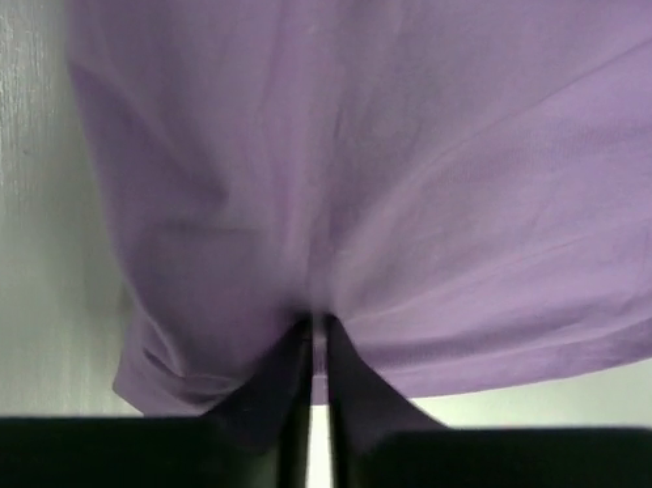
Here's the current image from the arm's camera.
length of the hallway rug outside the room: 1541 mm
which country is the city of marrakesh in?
morocco
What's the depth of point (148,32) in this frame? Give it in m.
0.109
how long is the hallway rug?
the hallway rug is 1541 mm long.
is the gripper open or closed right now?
it's closed, or very nearly, with the two fingertips almost touching.
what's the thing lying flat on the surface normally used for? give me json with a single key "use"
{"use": "wiping, cleaning or covering things"}
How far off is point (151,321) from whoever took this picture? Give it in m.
0.135
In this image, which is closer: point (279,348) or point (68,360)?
point (279,348)
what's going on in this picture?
a dark gripper's fingertips are pinched together at a wrinkled piece of purple fabric on a pale surface.
